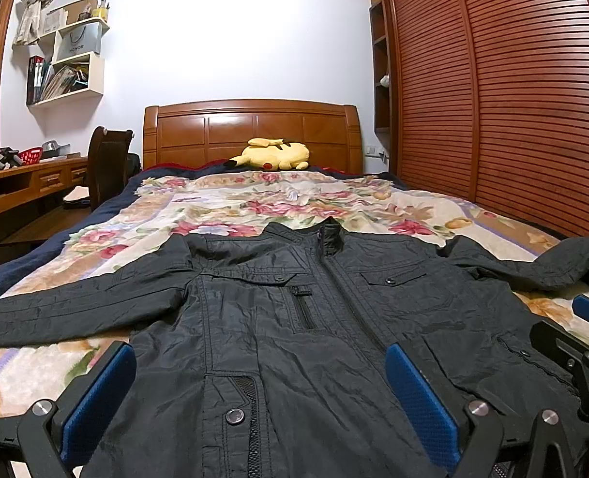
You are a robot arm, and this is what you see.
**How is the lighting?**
Bright and even

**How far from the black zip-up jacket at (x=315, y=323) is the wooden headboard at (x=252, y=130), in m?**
1.66 m.

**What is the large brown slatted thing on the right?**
Wardrobe

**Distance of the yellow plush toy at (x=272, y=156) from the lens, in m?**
1.61 m.

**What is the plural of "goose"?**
Geese

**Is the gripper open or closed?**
Open

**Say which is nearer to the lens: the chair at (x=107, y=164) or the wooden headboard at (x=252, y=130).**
The chair.

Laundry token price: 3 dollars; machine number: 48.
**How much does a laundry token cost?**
A laundry token costs 3 dollars.

